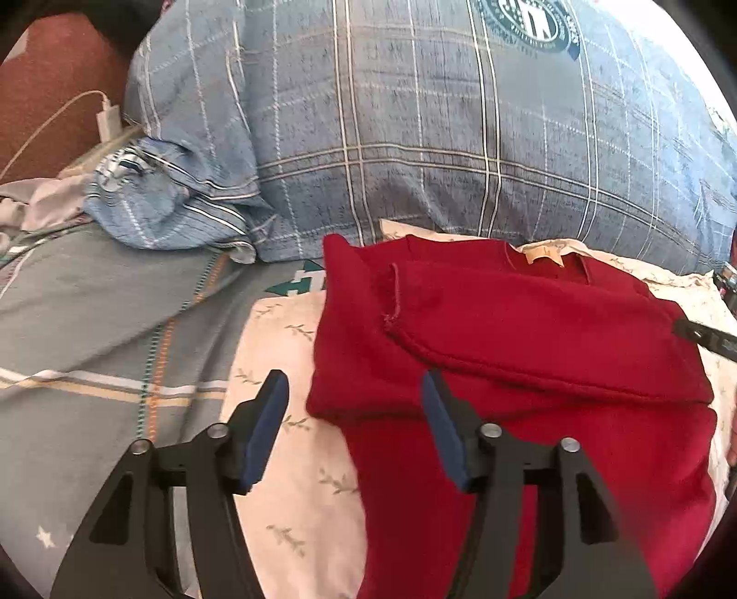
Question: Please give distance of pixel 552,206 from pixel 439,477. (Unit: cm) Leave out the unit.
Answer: 30.9

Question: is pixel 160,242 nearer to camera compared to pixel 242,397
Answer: no

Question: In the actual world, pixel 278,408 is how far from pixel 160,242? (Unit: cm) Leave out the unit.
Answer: 21.1

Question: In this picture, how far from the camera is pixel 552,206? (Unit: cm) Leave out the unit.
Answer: 25.9

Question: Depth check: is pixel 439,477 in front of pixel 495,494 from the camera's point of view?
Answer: no

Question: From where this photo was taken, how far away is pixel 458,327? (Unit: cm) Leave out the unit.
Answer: 17.3

